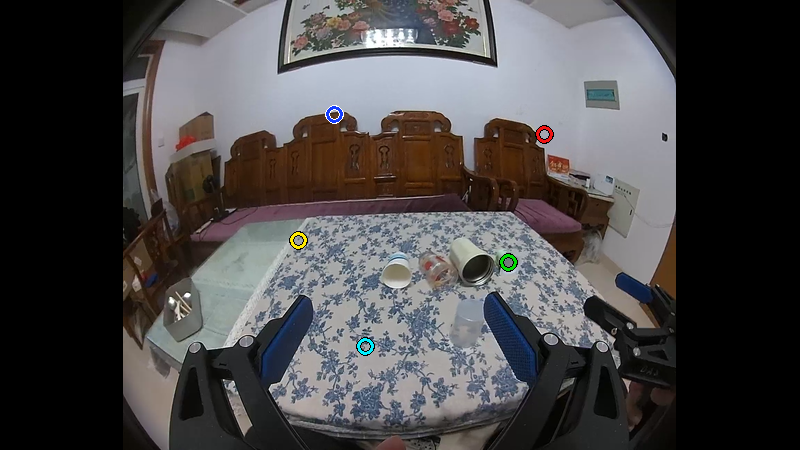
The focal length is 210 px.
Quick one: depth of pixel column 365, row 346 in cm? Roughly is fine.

35

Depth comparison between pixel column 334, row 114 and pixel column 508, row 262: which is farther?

pixel column 334, row 114

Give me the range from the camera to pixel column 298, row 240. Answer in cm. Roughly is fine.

73

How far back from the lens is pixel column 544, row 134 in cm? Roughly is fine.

142

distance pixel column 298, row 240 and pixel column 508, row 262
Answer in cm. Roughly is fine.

70

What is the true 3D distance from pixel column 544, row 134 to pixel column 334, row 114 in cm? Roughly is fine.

179

